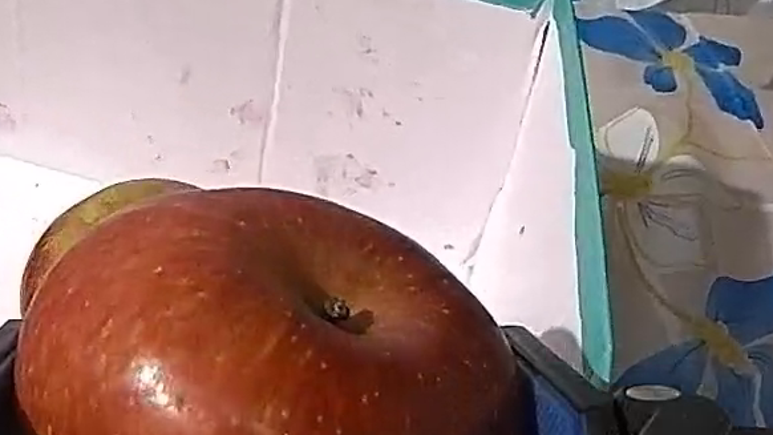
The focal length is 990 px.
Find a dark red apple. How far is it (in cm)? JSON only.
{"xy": [266, 405], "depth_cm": 9.6}
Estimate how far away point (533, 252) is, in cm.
22.8
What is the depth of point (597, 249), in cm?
17.6
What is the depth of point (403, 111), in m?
0.299
